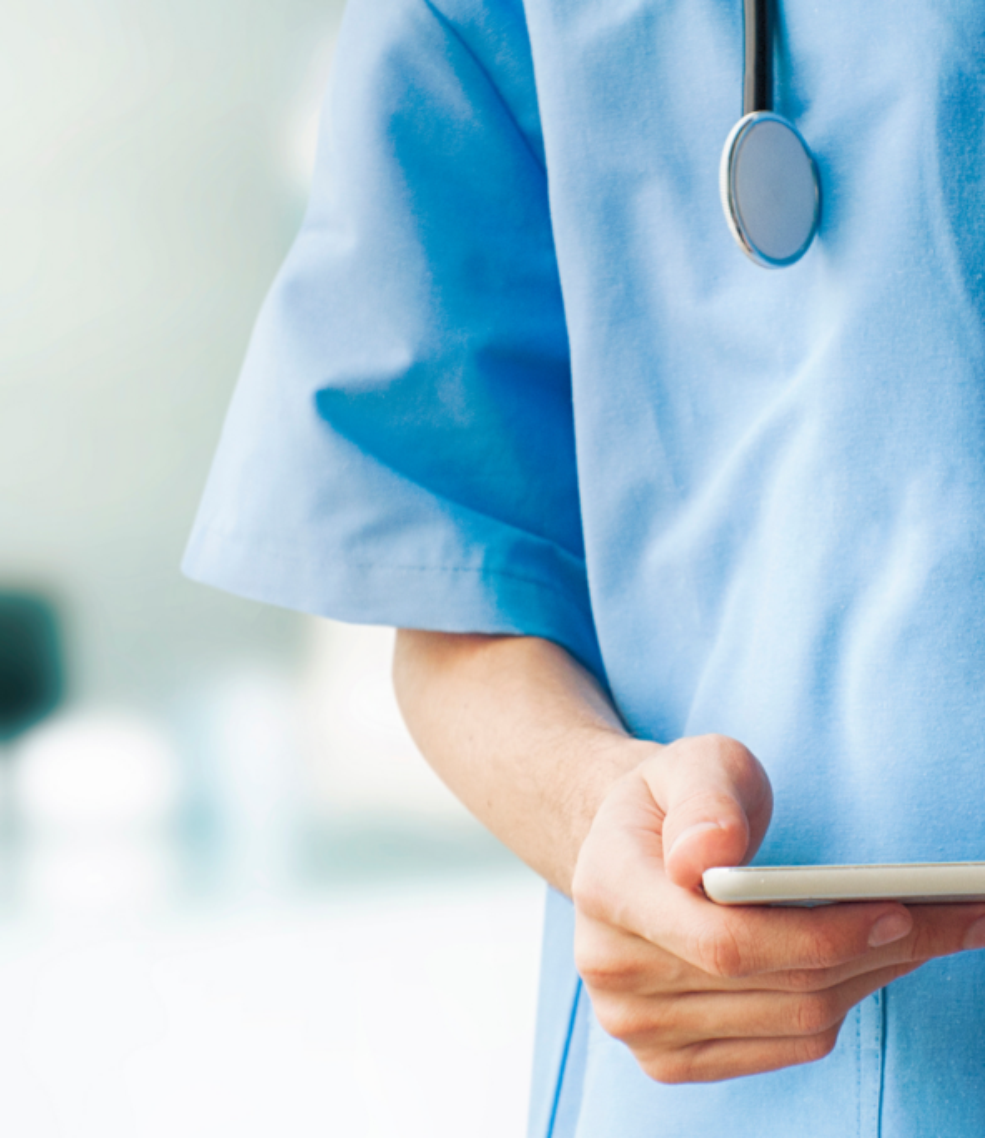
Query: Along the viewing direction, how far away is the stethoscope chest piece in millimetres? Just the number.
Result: 469
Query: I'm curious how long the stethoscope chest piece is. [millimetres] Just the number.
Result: 45
